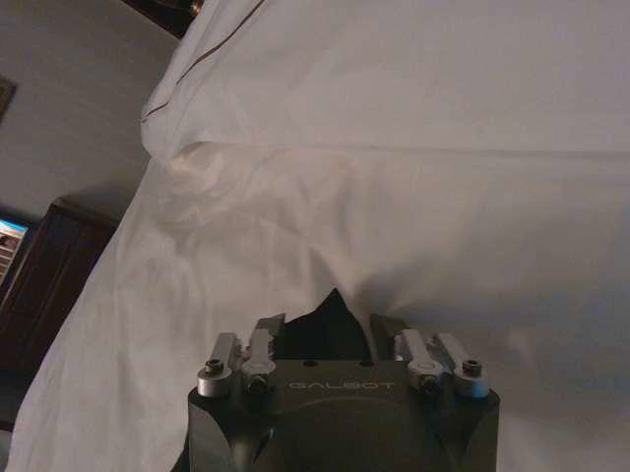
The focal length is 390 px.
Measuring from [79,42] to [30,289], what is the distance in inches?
70.75

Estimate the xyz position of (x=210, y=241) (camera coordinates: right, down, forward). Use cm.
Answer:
(-11.8, 0.3, 45.4)

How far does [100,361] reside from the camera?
0.633 m

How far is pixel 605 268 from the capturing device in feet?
0.424

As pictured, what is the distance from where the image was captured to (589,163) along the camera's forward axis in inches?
5.34

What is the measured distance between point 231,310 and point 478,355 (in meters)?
0.235

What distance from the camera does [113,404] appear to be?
19.29 inches

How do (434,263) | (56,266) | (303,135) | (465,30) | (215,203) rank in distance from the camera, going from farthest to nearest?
(56,266), (215,203), (303,135), (434,263), (465,30)

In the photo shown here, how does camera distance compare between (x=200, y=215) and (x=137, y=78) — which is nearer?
(x=200, y=215)

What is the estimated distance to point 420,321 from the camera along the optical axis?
18.4 cm

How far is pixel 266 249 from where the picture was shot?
0.348 meters

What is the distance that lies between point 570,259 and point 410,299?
0.073 m

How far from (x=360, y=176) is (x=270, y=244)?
0.119 m

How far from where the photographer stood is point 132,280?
61.9cm

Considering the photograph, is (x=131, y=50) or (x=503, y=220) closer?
(x=503, y=220)

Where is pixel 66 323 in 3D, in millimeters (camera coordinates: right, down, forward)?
(-786, 271, 1230)

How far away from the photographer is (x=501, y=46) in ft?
0.467

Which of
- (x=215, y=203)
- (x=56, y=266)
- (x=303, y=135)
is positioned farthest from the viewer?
(x=56, y=266)

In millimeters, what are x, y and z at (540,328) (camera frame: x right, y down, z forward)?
(85, 33, 140)

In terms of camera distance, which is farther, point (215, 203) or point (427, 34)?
point (215, 203)

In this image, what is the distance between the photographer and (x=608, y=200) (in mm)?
132

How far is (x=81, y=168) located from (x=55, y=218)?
23.97 inches

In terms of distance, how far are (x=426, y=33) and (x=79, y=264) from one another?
115.68 inches
